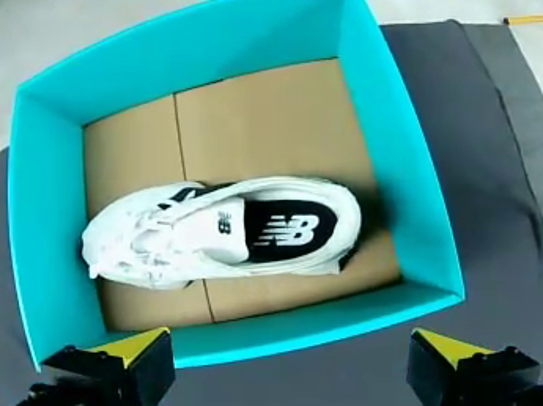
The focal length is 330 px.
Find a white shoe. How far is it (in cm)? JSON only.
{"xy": [164, 236], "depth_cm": 27.1}
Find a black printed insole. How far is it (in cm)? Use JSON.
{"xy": [287, 228], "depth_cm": 30.6}
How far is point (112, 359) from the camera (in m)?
0.076
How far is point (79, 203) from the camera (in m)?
0.351
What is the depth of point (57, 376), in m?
0.061
